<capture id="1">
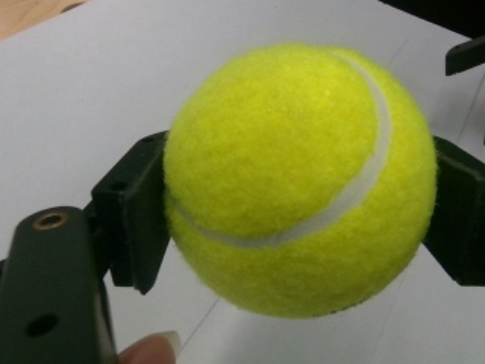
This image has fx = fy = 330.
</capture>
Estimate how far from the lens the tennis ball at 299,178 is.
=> ~0.063 metres
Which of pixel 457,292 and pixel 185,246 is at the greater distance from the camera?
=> pixel 457,292
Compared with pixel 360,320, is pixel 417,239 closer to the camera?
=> yes
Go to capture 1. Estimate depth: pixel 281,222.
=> ~0.065 metres
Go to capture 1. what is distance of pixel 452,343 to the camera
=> ~0.191 metres
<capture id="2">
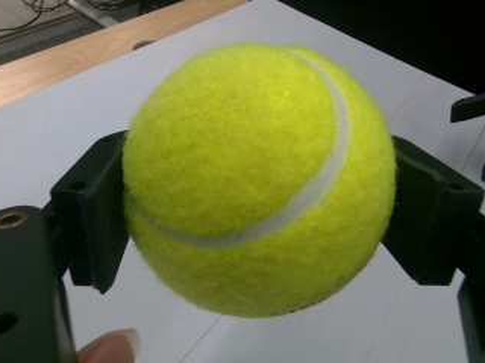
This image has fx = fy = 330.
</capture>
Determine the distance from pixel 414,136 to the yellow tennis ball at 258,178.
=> ~0.392 metres
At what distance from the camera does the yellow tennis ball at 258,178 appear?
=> ~0.063 metres
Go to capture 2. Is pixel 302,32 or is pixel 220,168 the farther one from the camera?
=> pixel 302,32
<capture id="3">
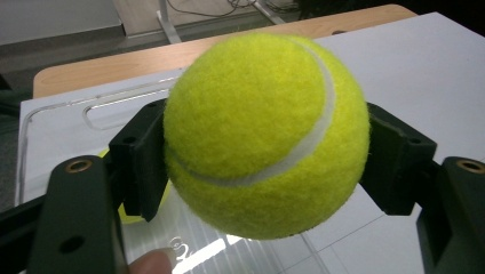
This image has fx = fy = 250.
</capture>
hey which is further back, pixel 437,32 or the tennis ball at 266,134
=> pixel 437,32
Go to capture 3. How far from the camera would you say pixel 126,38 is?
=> ~1.628 metres
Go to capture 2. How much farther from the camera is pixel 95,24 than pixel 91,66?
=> ~1.328 metres
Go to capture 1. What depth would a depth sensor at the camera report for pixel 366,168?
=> ~0.063 metres
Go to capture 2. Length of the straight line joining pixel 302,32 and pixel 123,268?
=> ~0.446 metres
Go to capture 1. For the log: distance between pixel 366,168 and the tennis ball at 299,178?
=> ~0.013 metres
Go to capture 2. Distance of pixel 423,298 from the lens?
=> ~0.265 metres
